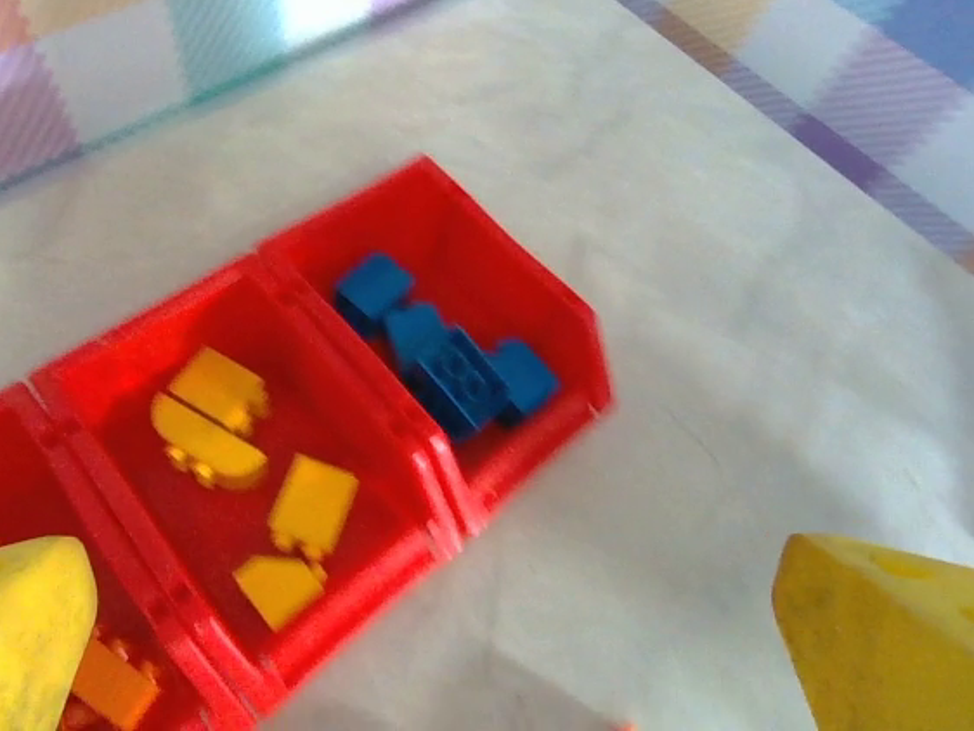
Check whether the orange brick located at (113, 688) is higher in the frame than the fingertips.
No.
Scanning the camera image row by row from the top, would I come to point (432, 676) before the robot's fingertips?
No.
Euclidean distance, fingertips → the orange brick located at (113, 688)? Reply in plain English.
25.0 centimeters away.
